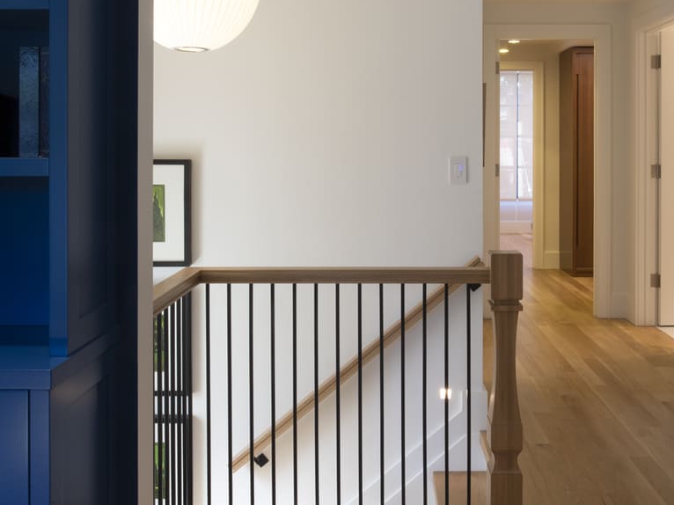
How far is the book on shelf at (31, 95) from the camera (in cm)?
179.3
